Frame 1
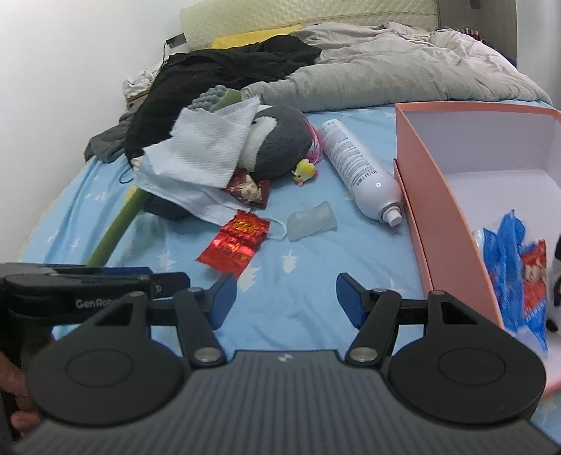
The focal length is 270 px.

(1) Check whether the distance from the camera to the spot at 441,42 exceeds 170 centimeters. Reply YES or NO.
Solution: NO.
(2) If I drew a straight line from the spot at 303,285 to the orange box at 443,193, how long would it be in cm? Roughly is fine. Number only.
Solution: 17
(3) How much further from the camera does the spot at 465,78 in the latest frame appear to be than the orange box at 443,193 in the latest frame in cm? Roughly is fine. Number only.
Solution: 28
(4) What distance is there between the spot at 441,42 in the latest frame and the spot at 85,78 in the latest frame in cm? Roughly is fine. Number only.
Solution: 199
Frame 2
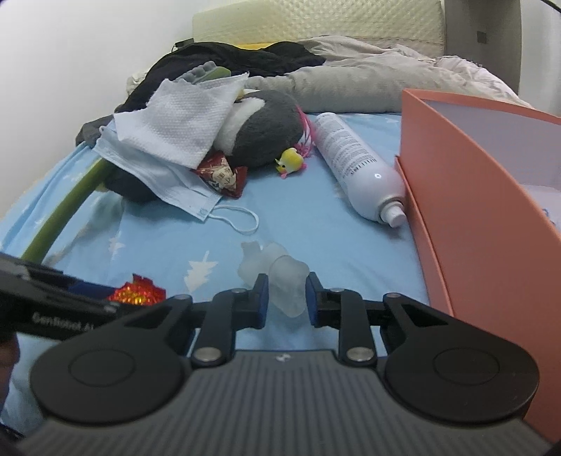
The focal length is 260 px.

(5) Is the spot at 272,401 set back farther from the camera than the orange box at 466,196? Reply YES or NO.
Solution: NO.
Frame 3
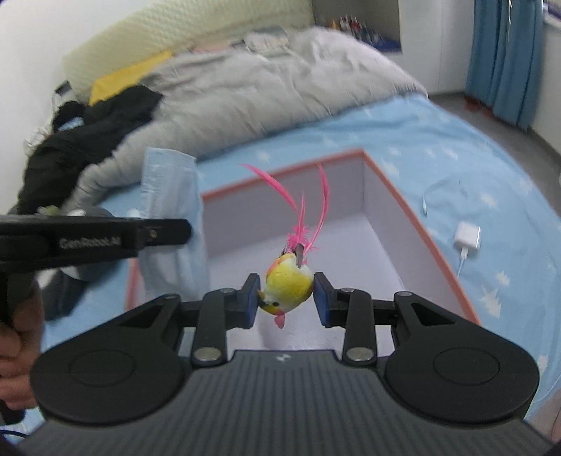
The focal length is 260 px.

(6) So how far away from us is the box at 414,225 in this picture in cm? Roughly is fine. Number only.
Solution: 23
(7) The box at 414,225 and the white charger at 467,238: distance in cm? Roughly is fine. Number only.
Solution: 15
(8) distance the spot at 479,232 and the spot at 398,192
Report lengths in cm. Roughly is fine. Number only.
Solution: 19
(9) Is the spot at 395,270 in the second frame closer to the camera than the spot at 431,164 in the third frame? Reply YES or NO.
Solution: YES.
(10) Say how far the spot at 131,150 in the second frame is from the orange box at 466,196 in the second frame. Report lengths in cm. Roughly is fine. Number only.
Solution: 32
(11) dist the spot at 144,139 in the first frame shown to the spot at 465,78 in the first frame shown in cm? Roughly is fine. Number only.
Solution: 82
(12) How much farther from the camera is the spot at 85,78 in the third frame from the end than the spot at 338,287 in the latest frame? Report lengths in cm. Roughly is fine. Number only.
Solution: 83
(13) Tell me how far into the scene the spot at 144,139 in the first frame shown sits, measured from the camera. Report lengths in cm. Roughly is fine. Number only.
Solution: 59
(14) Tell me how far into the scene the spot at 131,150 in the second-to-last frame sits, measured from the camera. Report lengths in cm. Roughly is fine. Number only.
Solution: 26
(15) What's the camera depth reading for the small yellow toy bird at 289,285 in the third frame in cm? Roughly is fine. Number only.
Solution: 12
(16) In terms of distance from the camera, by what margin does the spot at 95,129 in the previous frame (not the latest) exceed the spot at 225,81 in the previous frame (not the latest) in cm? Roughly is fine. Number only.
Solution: 43
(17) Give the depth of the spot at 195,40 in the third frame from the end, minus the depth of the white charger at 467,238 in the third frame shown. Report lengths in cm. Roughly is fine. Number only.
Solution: 122
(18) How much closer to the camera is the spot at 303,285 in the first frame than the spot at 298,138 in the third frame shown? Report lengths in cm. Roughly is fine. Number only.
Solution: 26
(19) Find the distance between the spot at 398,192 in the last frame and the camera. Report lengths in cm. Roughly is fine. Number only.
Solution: 25
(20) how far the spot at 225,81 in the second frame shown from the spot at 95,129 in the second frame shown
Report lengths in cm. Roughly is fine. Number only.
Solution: 78
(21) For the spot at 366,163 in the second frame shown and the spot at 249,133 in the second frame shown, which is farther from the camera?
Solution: spot at 249,133 in the second frame shown
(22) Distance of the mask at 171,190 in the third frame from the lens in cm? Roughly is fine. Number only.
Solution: 18
